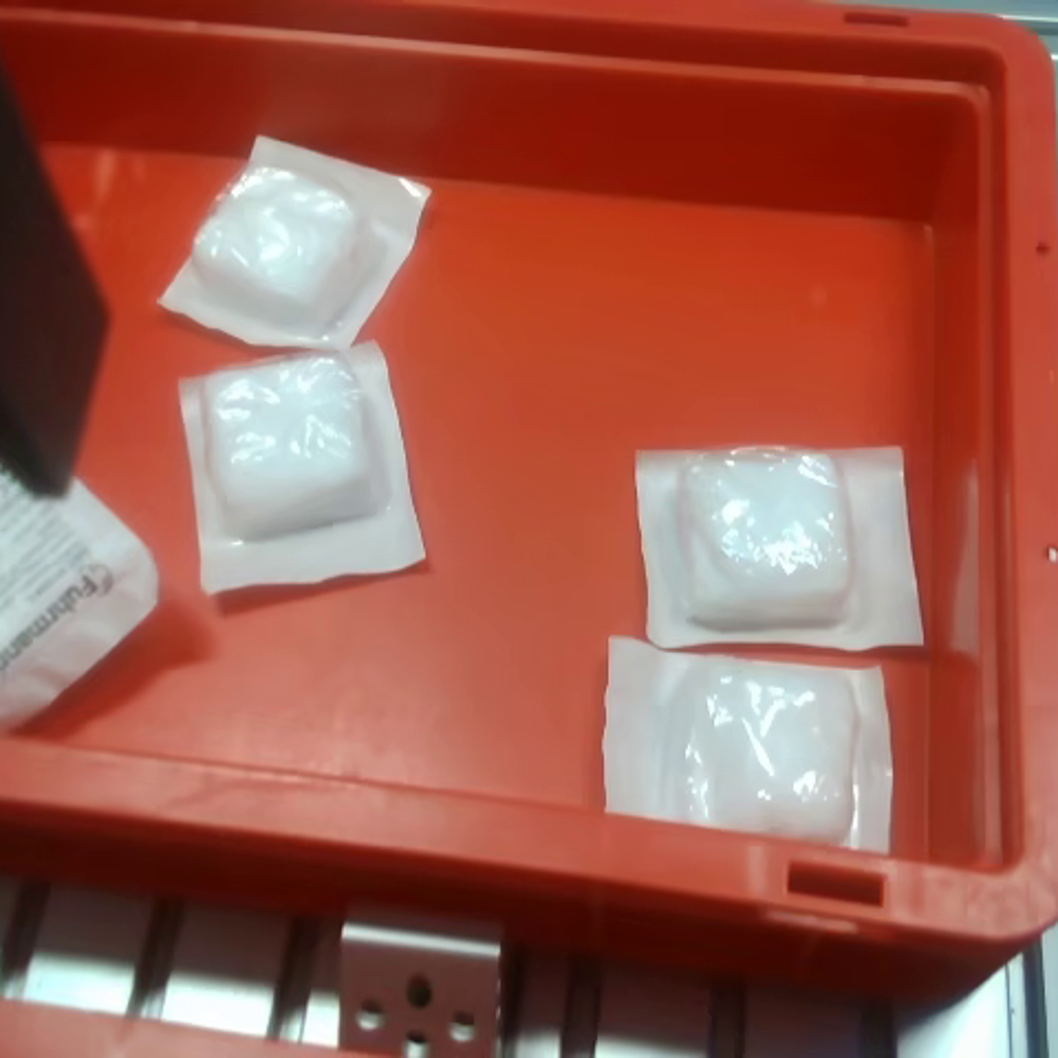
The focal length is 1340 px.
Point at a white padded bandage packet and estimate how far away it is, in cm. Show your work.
Location: (772, 545)
Opposite edges: (642, 548), (911, 548)
Size in pixels = 911 - 642 = 269 px
Physical size ≈ 8.5 cm
Depth = focal length · physical size / size in pixels = 1340 · 8.5 / 269 = 42.3 cm
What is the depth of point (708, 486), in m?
0.415
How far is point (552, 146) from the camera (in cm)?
49.5
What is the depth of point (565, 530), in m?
0.438
